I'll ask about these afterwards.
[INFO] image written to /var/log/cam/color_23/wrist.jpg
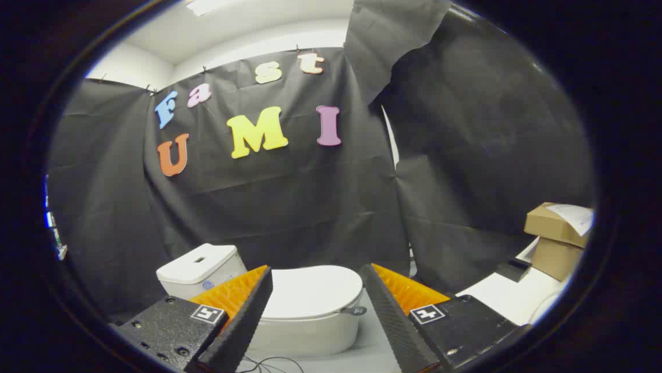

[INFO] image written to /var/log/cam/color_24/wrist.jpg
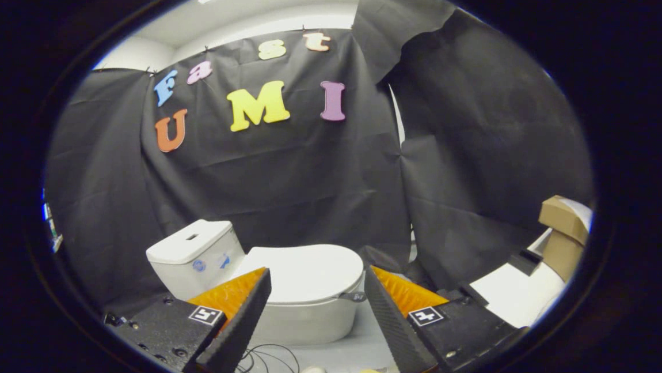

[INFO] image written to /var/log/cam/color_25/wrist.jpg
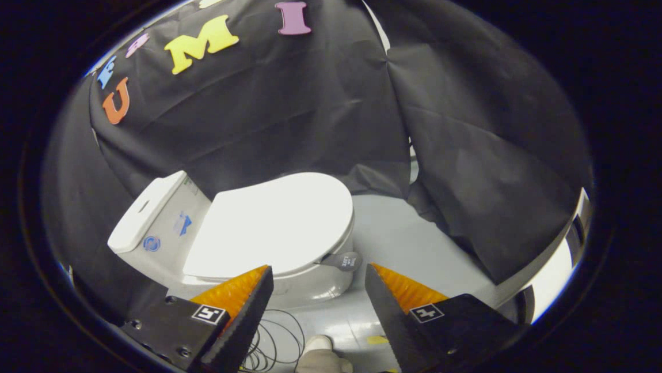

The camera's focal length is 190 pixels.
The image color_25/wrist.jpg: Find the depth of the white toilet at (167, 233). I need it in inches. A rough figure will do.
about 13 inches
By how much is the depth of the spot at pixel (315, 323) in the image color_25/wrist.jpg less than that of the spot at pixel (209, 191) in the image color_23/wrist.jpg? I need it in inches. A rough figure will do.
24 inches
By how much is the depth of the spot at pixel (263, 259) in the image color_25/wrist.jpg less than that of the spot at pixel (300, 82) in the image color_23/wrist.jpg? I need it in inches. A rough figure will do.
31 inches
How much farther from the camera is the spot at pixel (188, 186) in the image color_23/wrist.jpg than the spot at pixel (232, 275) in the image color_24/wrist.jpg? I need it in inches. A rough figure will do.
20 inches
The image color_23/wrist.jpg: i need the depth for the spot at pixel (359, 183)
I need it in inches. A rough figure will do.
about 47 inches
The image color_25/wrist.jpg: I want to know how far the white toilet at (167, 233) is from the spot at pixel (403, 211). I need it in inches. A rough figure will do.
about 41 inches
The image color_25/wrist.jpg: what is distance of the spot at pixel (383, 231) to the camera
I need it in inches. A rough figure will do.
about 33 inches
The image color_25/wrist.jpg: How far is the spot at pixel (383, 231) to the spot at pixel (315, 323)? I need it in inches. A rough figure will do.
about 22 inches
